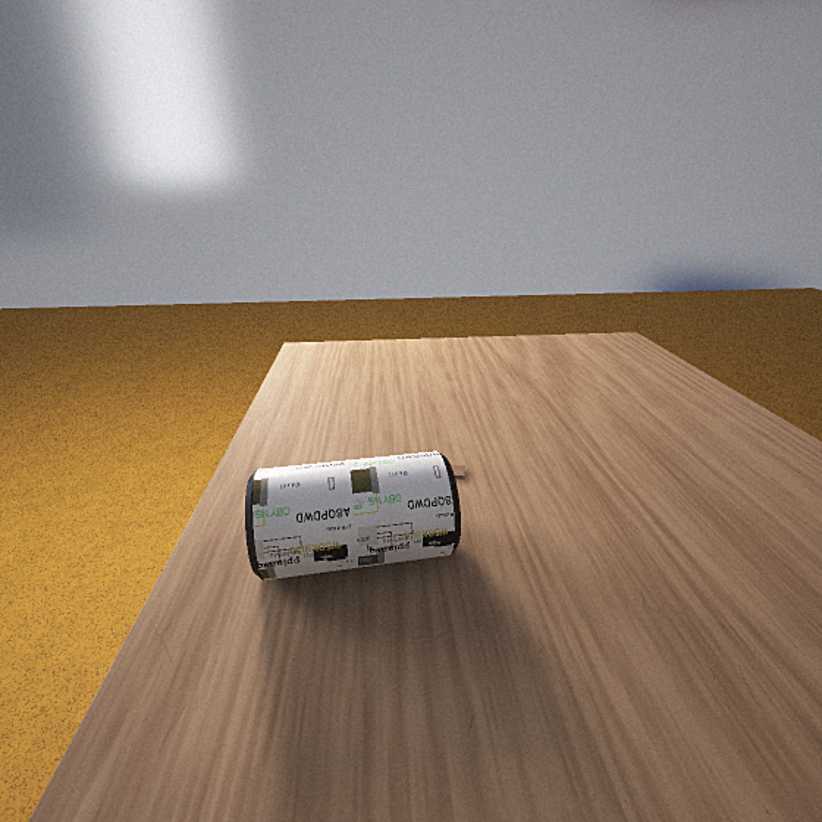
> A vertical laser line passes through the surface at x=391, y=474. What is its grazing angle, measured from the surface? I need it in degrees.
about 74°
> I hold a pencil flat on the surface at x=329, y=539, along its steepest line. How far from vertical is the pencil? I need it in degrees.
about 14°
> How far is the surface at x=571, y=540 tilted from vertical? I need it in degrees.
about 90°
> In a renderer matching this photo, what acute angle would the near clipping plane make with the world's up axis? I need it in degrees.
about 26°
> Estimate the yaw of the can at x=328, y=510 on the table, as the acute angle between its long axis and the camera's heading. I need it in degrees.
about 80°
